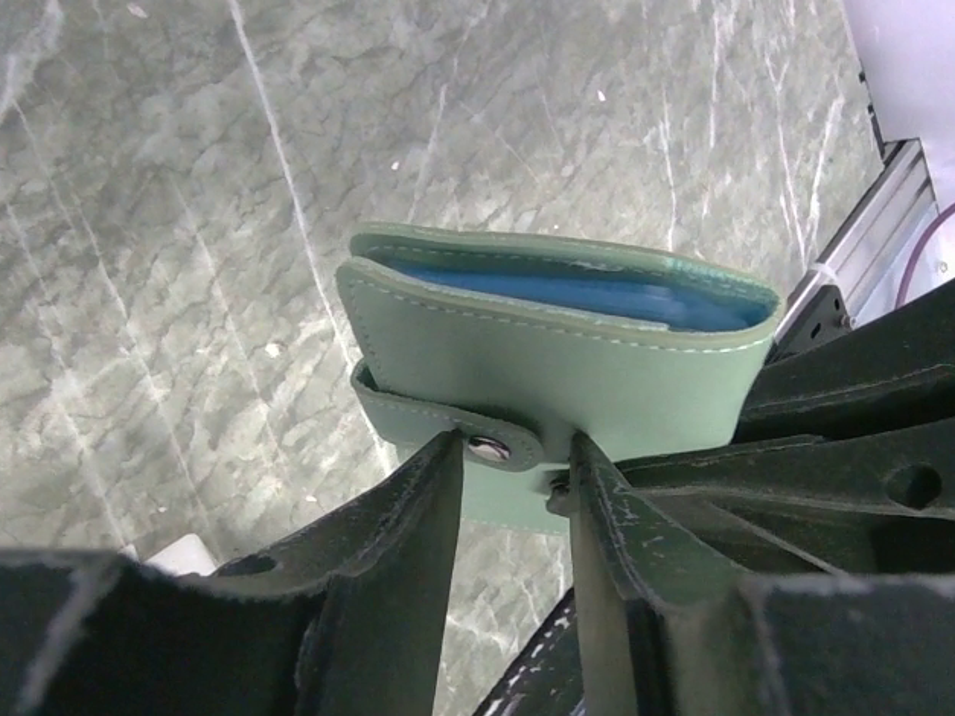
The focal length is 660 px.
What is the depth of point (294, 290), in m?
0.278
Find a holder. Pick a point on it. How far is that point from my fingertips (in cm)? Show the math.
Where the fingertips would meet: at (515, 447), depth ~ 14.9 cm
Holder: at (553, 351), depth ~ 11.6 cm
Ahead = object depth - fingertip depth = 11.6 - 14.9 = -3.3 cm
Right of the fingertips ~ 0.8 cm
Down from the fingertips ~ -2.1 cm
Distance = sqrt(ahead**2 + right**2 + down**2) = sqrt((-3.3)**2 + 0.8**2 + (-2.1)**2) = 4.0 cm
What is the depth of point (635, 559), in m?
0.079
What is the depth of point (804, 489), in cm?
13.1
